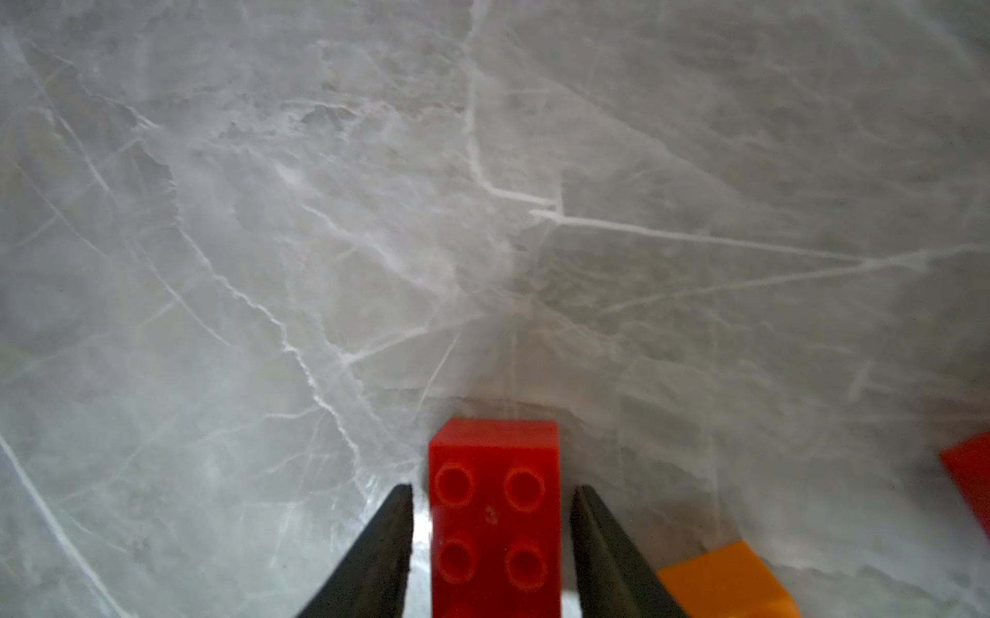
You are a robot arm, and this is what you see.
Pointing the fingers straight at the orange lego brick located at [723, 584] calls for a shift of 5.6 centimetres right and 0.5 centimetres down.
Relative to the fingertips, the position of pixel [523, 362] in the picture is higher.
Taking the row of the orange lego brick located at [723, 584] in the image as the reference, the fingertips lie above it.
